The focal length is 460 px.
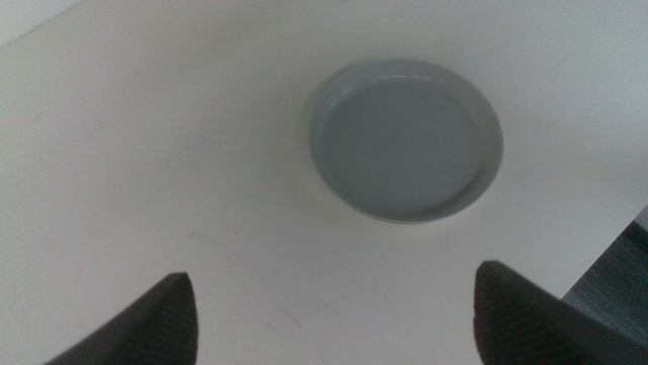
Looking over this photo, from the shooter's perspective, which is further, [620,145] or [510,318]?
[620,145]

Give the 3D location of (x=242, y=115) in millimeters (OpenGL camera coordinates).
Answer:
(-91, 73, -482)

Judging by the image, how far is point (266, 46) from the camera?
0.523m

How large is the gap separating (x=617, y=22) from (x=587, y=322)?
21.41 inches

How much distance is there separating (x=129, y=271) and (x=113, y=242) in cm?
3.3

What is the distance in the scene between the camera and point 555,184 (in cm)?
42.6

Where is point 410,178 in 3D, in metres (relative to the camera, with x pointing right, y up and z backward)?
(0.077, 0.006, -0.431)

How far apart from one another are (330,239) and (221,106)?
19.1 cm

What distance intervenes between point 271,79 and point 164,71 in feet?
0.403

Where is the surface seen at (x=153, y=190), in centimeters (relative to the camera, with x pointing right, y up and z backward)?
(-17.1, -0.5, -44.8)

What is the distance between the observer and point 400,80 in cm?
48.8

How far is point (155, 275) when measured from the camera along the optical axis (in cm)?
41.0

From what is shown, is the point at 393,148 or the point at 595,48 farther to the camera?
the point at 595,48

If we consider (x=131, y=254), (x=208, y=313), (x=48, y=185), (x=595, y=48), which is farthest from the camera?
(x=595, y=48)

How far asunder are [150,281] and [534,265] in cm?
33.4

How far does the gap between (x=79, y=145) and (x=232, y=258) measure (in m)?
0.211

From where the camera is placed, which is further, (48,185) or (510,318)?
(48,185)

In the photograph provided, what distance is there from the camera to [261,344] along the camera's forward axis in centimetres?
37.8

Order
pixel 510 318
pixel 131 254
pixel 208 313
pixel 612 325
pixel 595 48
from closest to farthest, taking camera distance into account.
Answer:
1. pixel 510 318
2. pixel 208 313
3. pixel 131 254
4. pixel 595 48
5. pixel 612 325

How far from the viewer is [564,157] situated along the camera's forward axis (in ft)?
1.437

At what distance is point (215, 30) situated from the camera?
53.7 centimetres

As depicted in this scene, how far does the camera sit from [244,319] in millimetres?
388

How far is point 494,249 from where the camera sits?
40.2 centimetres
